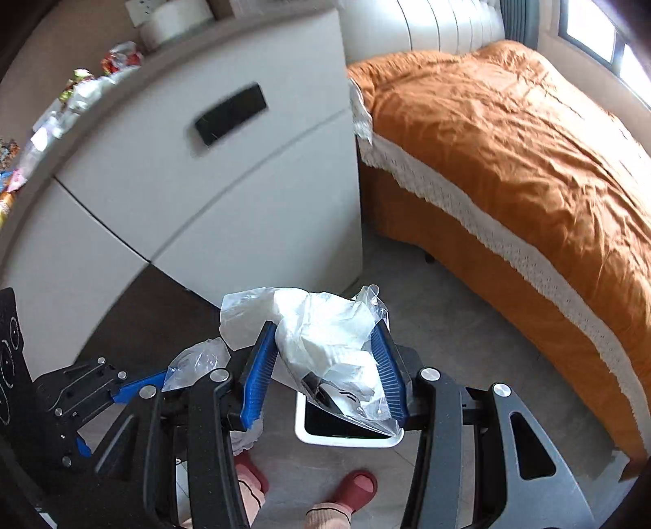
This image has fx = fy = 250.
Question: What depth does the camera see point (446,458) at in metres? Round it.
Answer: About 0.04 m.

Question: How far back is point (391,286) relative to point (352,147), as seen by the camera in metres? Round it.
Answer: About 0.46 m.

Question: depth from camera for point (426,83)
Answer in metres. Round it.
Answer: About 0.49 m.

